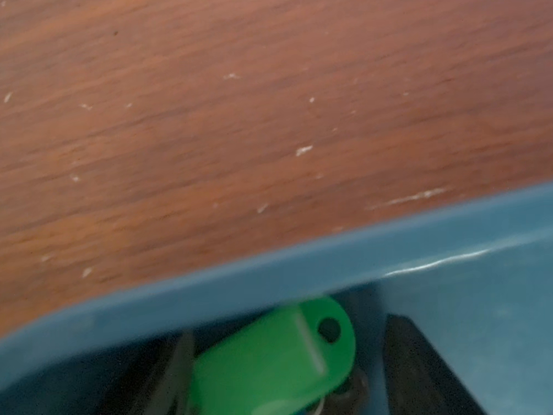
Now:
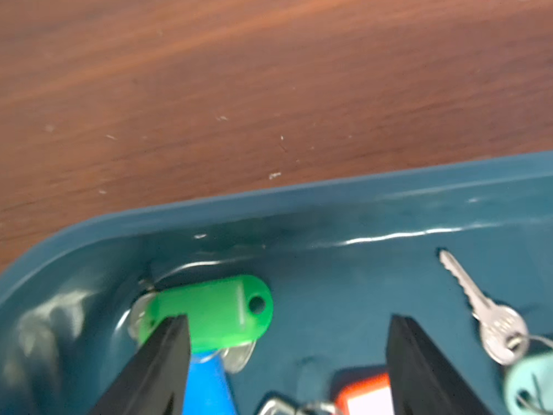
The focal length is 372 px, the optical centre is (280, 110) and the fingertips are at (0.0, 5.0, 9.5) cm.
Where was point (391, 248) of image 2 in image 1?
[504, 261]
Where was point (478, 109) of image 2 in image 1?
out of view
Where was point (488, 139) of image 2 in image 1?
out of view
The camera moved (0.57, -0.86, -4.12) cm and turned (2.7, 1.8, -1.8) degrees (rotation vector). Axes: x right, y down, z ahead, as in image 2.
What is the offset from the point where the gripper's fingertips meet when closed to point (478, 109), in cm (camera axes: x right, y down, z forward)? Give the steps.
Match in image 1: out of view, so can't triangulate
Estimated depth: about 15.7 cm
Right of the camera = (x - centre x) * depth / focal length = (478 - 280) * 15.7 / 372 = 8.4 cm
Down from the camera = (y - centre y) * depth / focal length = (109 - 110) * 15.7 / 372 = 0.0 cm
From the fingertips = (right, down, depth) - fingertips = (8.4, 0.0, 15.7) - (0.0, 5.0, 9.5) = (8.4, -5.0, 6.2) cm
Would closing now pinch that exact spot? no
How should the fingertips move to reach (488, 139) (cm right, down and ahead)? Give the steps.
Match in image 1: out of view, so can't triangulate
Estimated depth: about 15.3 cm
Right of the camera = (x - centre x) * depth / focal length = (488 - 280) * 15.3 / 372 = 8.6 cm
Down from the camera = (y - centre y) * depth / focal length = (139 - 110) * 15.3 / 372 = 1.2 cm
From the fingertips = (right, down, depth) - fingertips = (8.6, 1.2, 15.3) - (0.0, 5.0, 9.5) = (8.6, -3.8, 5.8) cm
Would closing now pinch that exact spot? no
